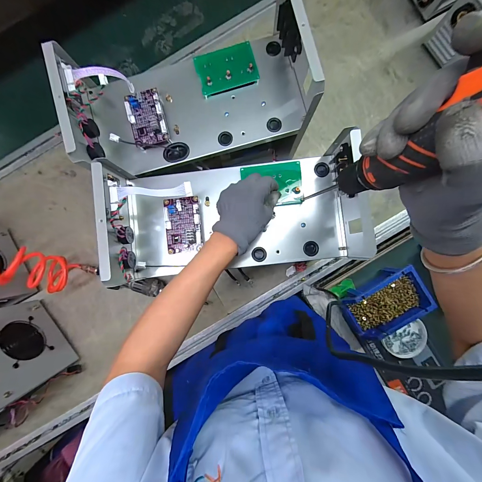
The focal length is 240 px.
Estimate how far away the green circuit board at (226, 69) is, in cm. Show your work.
Opposite edges: (199, 78), (255, 60)
Actual size ≈ 10.4 cm
Apparent size = √((255 - 199)² + (78 - 60)²) = 59 px
Distance from the camera = focal length × actual size / apparent size = 240 × 10.4 / 59 = 42.3 cm
